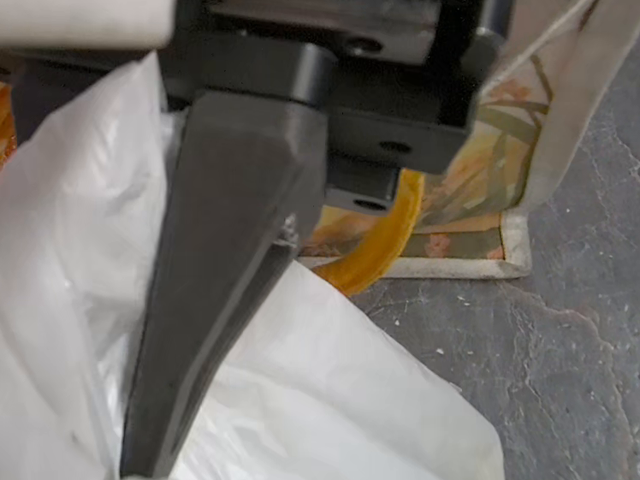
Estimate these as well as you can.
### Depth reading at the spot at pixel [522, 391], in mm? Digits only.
353

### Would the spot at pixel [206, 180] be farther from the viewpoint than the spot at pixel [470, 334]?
nope

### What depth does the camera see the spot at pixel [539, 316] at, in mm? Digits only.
369

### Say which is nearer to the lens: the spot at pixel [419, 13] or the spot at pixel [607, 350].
spot at pixel [419, 13]

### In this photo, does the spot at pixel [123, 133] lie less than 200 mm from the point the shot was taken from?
yep

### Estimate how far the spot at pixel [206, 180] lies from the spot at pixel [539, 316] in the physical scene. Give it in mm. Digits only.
309

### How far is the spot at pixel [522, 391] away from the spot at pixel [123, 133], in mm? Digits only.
310

